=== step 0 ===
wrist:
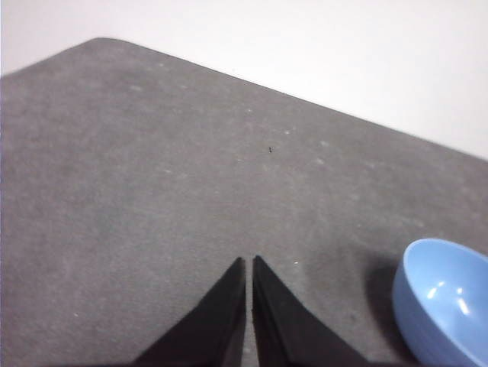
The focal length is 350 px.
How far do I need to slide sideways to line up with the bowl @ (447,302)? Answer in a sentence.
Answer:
I'd say 17.3 cm to the right.
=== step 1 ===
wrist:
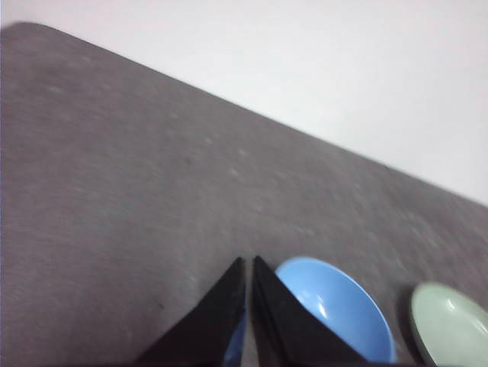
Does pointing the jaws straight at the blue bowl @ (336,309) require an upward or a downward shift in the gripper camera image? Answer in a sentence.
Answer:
Nudge it down.
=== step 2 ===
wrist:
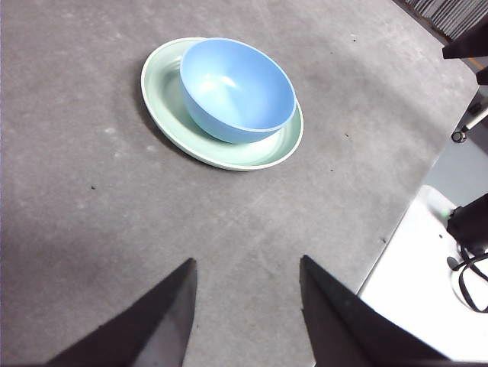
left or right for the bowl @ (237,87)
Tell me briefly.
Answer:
My answer: left.
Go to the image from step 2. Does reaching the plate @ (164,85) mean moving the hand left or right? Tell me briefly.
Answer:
From what I can see, left.
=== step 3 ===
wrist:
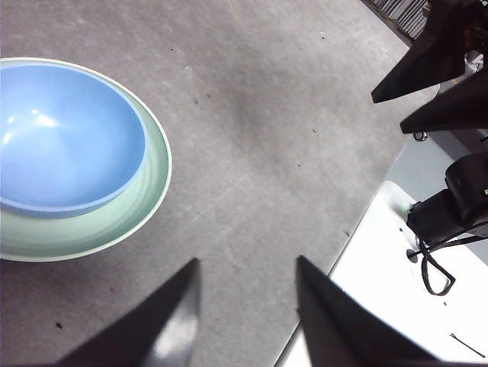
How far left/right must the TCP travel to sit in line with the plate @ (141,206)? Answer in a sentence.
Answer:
It's 8.8 cm to the left.
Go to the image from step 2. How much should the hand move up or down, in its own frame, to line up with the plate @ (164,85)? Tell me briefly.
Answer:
3.6 cm up relative to the gripper axis.
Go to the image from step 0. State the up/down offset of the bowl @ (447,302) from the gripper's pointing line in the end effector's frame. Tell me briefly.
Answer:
Looks like 13.4 cm down.
